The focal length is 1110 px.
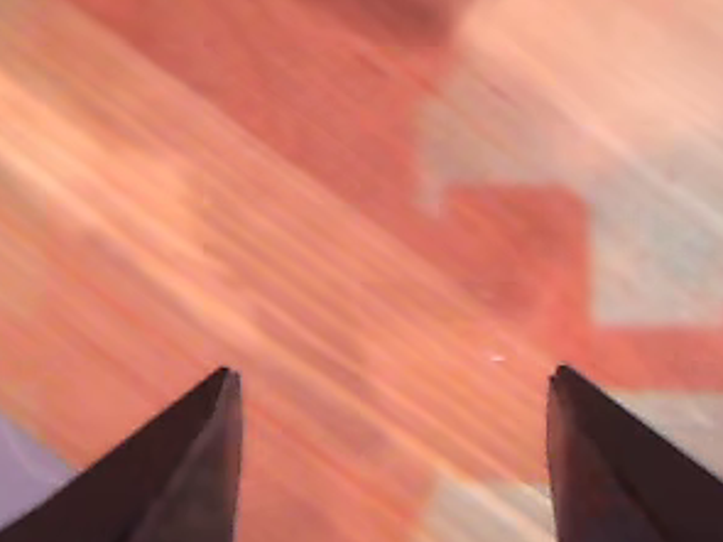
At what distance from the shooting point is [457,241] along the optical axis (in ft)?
0.82

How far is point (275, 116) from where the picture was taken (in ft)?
0.83

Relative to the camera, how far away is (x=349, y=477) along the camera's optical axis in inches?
10.12

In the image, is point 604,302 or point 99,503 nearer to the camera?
point 99,503

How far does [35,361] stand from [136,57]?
74mm

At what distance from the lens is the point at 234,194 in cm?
25.5

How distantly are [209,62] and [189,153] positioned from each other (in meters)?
0.02

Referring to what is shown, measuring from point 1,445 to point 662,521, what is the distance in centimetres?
20.3

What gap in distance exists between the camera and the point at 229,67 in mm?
253

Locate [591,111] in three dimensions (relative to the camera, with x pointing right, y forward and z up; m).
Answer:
(0.052, 0.246, 0.036)

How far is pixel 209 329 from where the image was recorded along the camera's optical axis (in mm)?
258

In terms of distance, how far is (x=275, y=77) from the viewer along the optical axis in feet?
0.83

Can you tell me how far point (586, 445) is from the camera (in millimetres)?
113

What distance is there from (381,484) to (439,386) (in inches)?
1.02

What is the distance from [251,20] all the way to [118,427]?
9.9cm

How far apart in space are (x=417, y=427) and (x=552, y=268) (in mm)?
47

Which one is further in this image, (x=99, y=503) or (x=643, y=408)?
(x=643, y=408)

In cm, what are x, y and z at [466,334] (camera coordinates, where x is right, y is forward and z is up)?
(2.4, 25.2, -1.4)

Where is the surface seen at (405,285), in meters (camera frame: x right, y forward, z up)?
(0.010, 0.253, -0.003)

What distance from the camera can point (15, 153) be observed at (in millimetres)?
260
